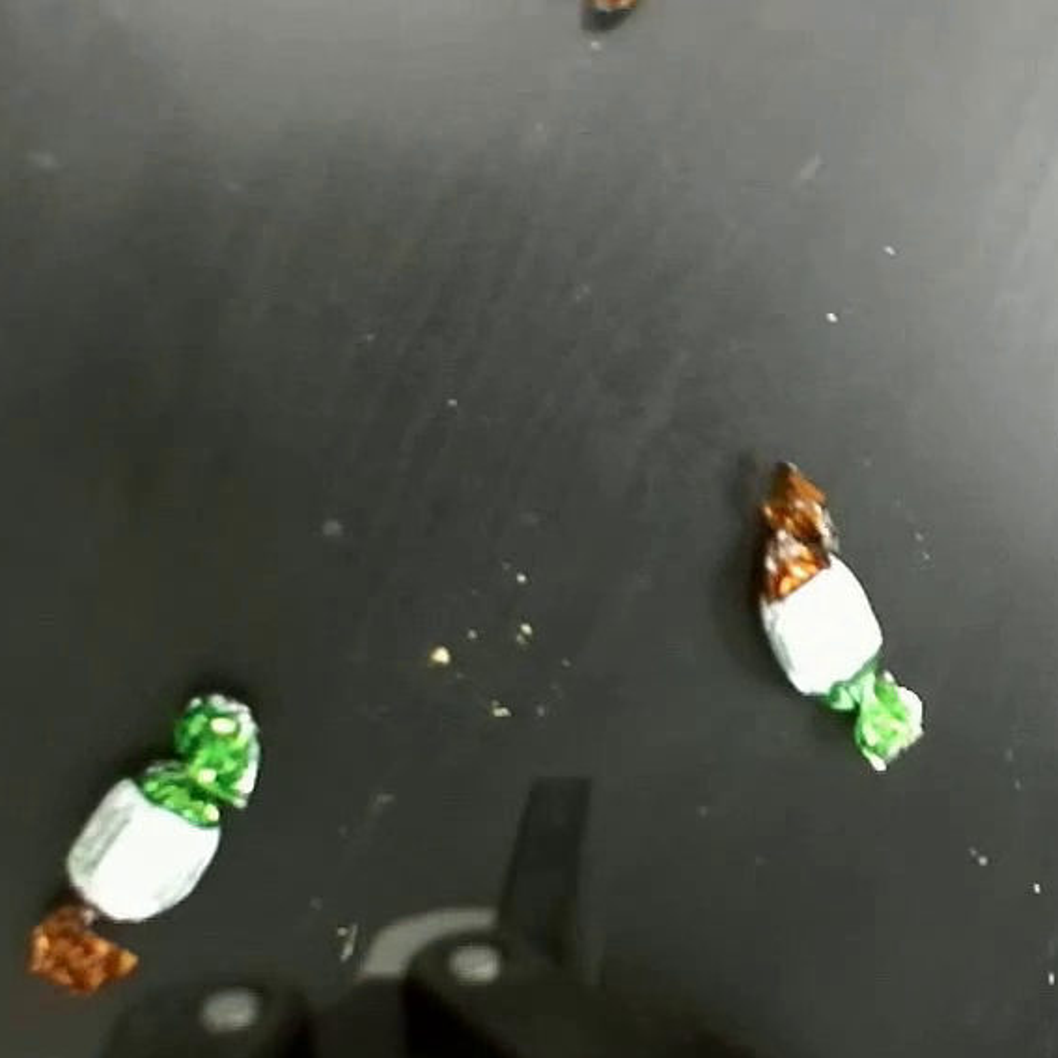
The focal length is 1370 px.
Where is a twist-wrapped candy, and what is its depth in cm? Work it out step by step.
Position in the image: (816, 603)
Edges: (773, 645), (867, 600)
Size in pixels = √((867 - 773)² + (645 - 600)²) = 104 px
Actual size ≈ 2.2 cm
Distance = focal length × actual size / size in pixels = 1370 × 2.2 / 104 = 29.0 cm
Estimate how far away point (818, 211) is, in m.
0.251
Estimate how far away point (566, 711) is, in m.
0.272
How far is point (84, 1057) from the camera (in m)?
0.267
